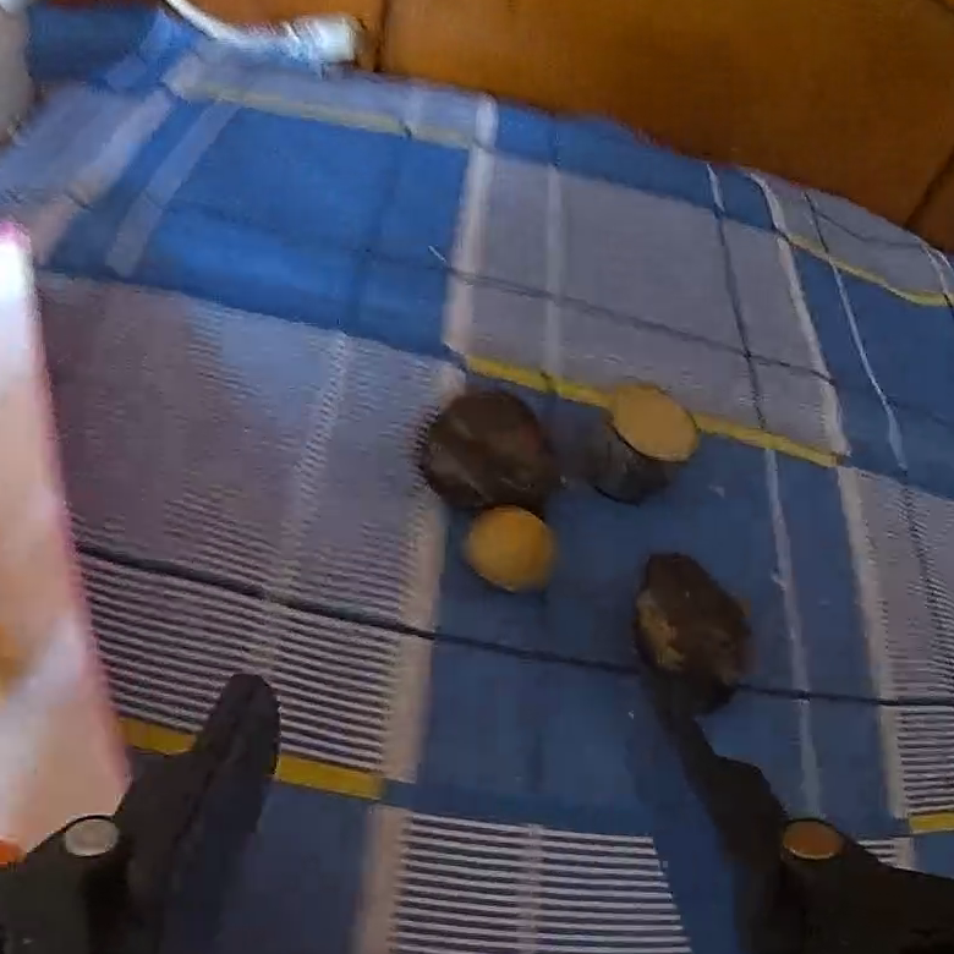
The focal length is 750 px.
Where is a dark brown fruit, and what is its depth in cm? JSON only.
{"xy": [481, 453], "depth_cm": 22.4}
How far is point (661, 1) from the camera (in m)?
0.351
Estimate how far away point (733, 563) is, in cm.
24.9
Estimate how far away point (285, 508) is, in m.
0.221
